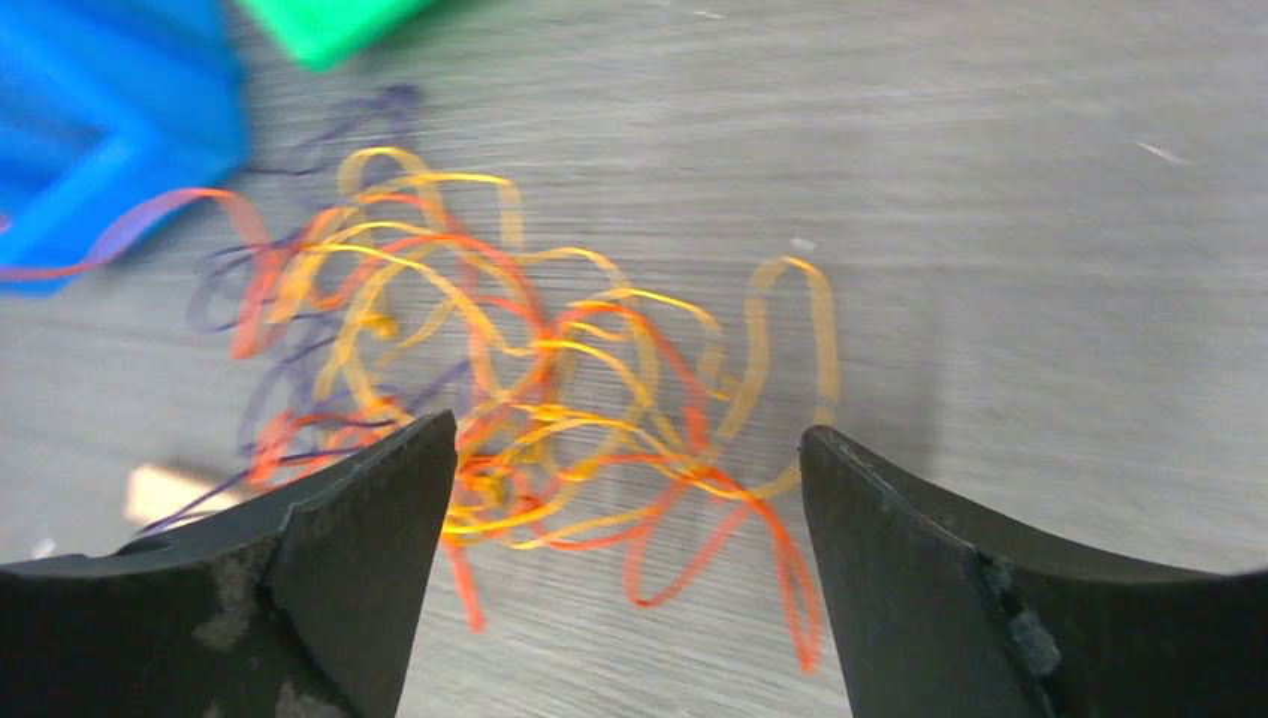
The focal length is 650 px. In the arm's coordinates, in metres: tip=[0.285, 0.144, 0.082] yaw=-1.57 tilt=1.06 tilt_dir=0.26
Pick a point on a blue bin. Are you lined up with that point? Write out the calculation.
Blue bin: pixel (120, 71)
Spot straight below the gripper: (716, 436)
Gap right in the image ≈ -0.230 m
Gap up in the image ≈ 0.147 m
Image right, in the arm's axes = (cos(yaw), sin(yaw)) = (cos(-1.57), sin(-1.57)) = (0.001, -1.000)
Image up, in the arm's axes = (-sin(yaw), cos(yaw)) = (1.000, 0.001)
Move = gap right * image right + gap up * image up = -0.230 * (0.001, -1.000) + 0.147 * (1.000, 0.001) = (0.147, 0.230) m
Goal = tip + move = (0.285, 0.144) + (0.147, 0.230) = (0.432, 0.374) m
Distance to move = sqrt(0.147^2 + 0.230^2) = 0.273 m
Lined up (within 0.02 m)? 0.273 >= 0.02, so no
